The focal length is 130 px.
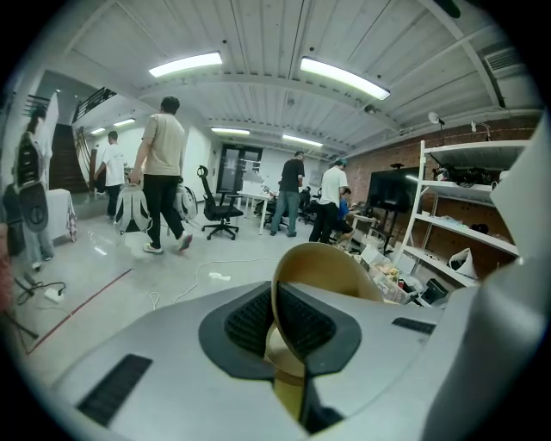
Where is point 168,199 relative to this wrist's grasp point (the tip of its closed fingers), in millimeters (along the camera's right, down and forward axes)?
(-1228, -261, 1147)

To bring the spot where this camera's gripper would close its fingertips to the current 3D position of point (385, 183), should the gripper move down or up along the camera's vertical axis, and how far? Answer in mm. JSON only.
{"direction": "up", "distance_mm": 743}

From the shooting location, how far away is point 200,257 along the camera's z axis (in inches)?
58.18

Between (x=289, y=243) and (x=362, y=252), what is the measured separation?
4.225ft

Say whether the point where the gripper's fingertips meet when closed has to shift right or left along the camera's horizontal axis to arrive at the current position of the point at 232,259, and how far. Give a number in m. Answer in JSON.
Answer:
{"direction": "left", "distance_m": 0.546}

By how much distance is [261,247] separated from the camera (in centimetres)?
208.7

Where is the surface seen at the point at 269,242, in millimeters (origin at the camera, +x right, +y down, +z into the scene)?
(-102, 455, 2350)

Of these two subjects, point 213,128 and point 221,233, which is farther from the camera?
point 213,128

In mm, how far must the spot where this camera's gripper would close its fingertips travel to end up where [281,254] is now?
1942

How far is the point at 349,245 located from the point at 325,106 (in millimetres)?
3248

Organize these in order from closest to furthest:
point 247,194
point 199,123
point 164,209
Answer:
point 164,209, point 247,194, point 199,123

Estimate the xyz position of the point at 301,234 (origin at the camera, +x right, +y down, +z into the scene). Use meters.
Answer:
(0.667, 0.425, 3.168)

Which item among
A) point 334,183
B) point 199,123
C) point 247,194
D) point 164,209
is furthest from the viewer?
point 199,123

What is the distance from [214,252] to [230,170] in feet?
14.704

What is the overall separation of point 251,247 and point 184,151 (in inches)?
134.44

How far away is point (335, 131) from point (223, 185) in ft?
15.387

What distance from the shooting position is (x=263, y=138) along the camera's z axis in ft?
14.831

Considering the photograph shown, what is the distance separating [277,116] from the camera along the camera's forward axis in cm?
325.1

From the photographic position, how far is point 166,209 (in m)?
1.285

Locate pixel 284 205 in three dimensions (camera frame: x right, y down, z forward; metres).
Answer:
(0.206, -0.252, 2.709)

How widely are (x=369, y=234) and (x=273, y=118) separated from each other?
13.571 ft

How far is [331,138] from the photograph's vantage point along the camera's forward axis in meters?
3.910

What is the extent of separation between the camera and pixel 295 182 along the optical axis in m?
2.536

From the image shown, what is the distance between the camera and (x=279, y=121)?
3544 millimetres

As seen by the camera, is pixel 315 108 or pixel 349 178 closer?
pixel 315 108

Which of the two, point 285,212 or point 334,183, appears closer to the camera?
point 334,183

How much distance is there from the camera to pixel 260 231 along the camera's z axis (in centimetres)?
263.5
